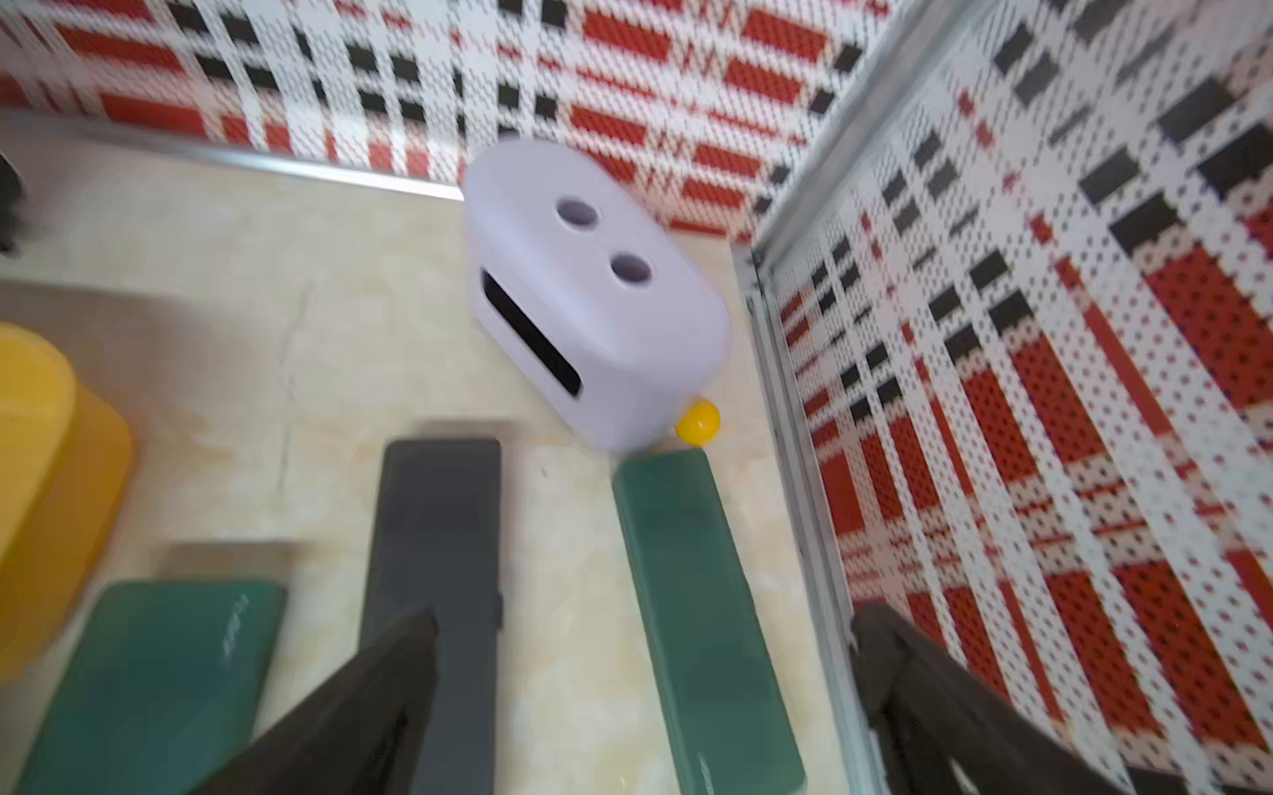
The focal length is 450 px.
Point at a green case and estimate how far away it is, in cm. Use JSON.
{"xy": [736, 752], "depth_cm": 25.7}
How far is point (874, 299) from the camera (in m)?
0.382
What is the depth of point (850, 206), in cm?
40.9
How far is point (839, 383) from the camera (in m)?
0.420
